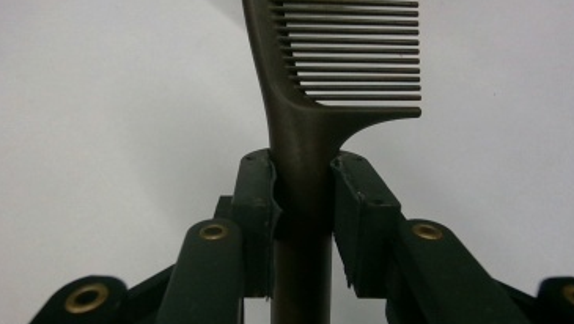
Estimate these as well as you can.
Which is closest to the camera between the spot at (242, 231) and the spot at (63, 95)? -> The spot at (242, 231).
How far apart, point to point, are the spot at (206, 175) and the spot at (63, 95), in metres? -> 0.116 meters.
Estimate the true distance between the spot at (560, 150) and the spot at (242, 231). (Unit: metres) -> 0.210 meters.
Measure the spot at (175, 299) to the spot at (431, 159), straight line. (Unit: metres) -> 0.178 meters.
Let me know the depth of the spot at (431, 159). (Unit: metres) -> 0.197 meters.
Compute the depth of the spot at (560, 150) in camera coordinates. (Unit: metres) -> 0.201 meters.
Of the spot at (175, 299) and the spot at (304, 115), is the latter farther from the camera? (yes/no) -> Yes.
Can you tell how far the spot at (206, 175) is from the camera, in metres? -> 0.193 meters.
